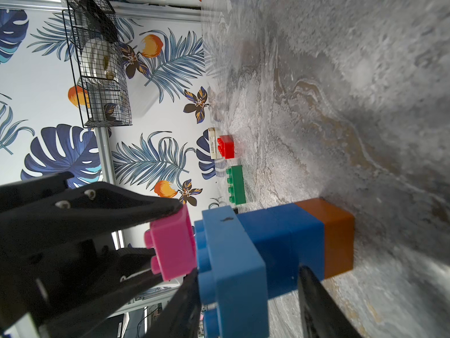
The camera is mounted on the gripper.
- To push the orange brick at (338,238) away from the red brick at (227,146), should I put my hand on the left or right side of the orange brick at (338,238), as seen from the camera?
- Left
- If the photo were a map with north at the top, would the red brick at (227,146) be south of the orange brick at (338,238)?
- No
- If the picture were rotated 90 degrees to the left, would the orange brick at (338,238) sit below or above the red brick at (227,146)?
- Above
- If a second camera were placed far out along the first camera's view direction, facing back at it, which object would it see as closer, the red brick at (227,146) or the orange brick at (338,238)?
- The red brick
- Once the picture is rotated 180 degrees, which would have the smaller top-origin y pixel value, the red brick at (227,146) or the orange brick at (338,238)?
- The orange brick
